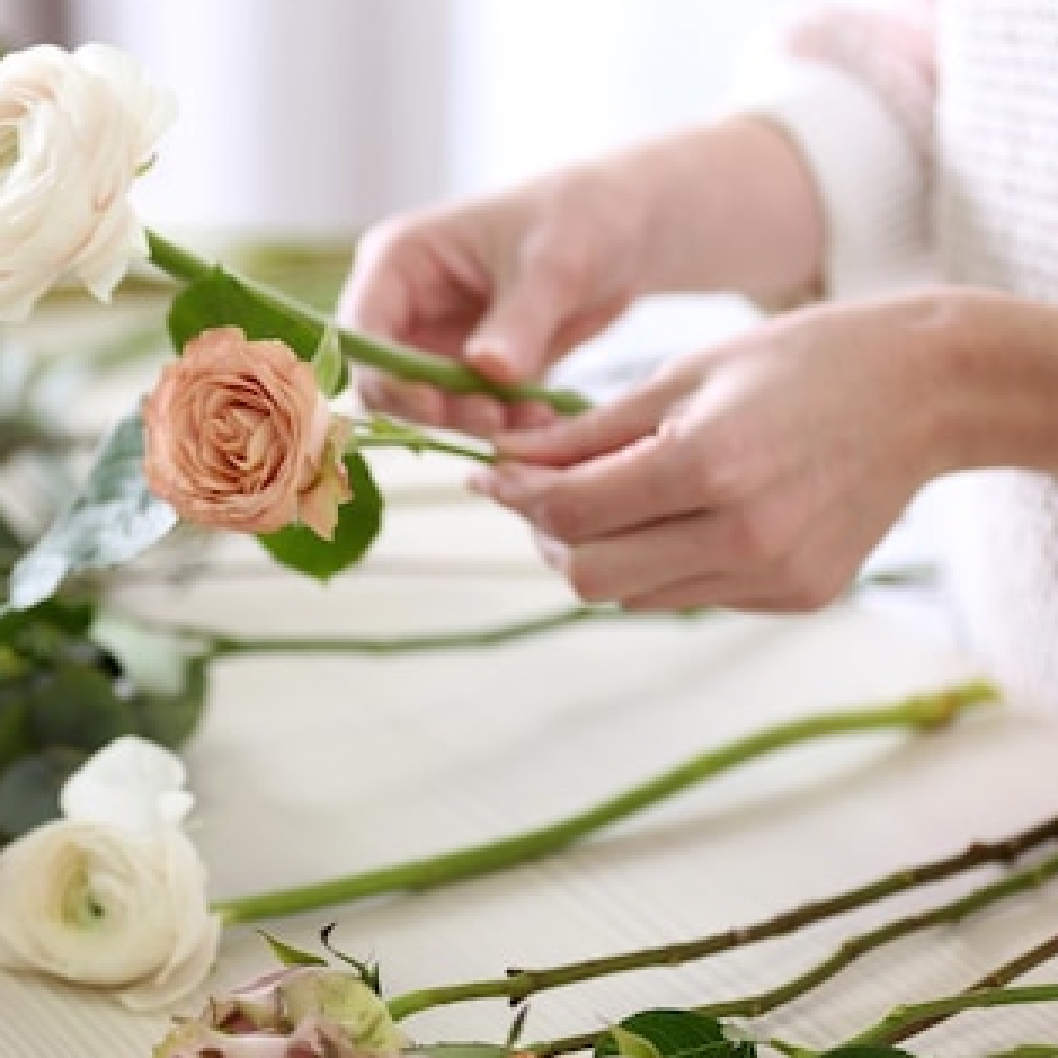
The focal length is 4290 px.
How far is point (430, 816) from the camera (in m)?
1.291
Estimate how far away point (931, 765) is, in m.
1.332
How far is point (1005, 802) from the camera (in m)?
1.302
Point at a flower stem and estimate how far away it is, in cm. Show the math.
Pixel: (603, 812)
Edges: (224, 921), (981, 684)
Apparent size = √((981 - 224)² + (921 - 684)²) = 793 px
Actual size ≈ 23.3 cm
Depth = focal length · actual size / apparent size = 4290 · 23.3 / 793 = 126.0 cm
